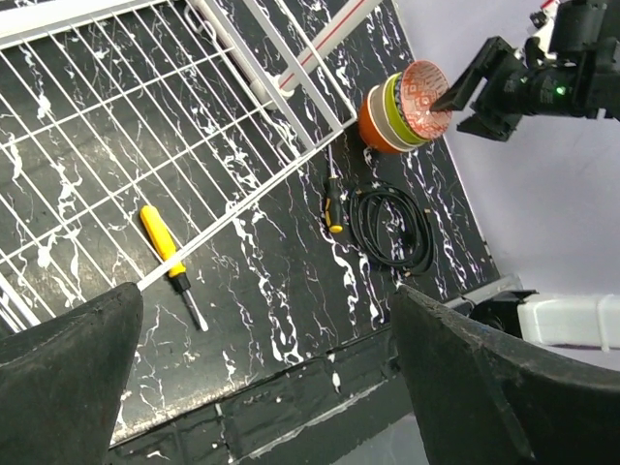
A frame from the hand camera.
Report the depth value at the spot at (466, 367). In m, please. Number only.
0.095

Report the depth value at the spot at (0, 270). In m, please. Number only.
0.348

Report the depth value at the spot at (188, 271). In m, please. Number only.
0.459

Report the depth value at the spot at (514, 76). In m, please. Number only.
0.551

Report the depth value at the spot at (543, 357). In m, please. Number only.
0.082

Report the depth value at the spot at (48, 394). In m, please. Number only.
0.081

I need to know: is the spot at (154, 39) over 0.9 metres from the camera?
no

